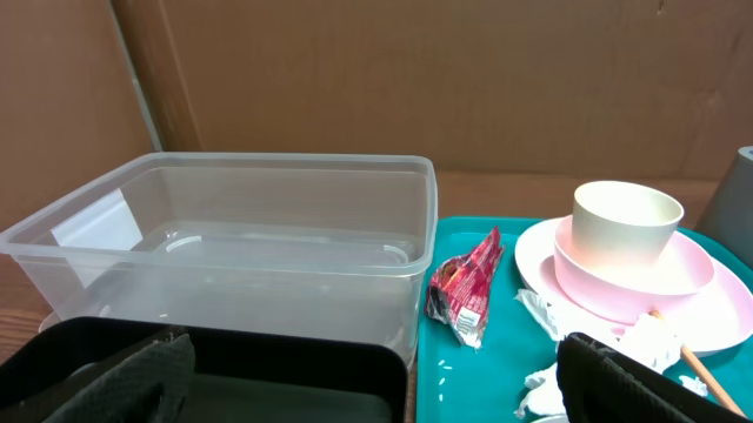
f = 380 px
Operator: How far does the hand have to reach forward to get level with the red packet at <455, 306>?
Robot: 183 millimeters
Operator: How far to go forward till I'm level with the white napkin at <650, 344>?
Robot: 114 millimeters
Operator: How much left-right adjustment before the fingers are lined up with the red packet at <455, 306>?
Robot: right: 66 millimeters
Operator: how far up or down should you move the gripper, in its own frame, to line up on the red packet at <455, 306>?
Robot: down: 139 millimeters
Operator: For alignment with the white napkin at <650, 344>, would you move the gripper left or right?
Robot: right
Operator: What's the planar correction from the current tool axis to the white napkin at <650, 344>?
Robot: right: 178 millimeters, down: 114 millimeters
